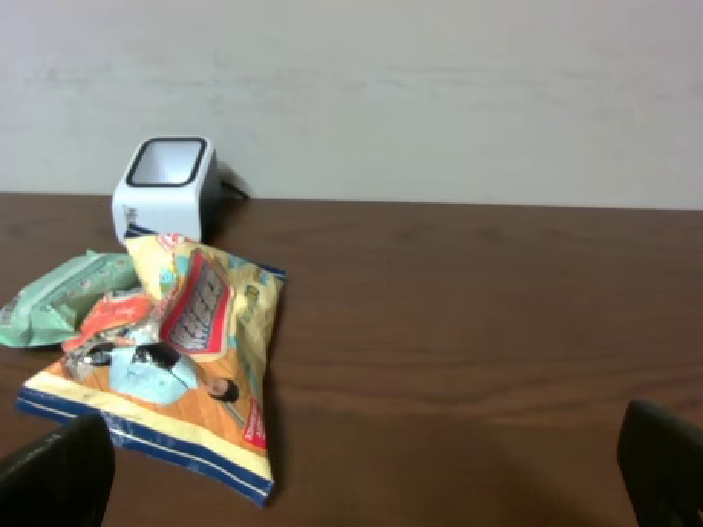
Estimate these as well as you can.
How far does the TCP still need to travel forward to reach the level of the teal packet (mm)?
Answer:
230
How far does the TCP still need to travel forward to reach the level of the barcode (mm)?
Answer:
245
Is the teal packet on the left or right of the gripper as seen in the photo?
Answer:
left
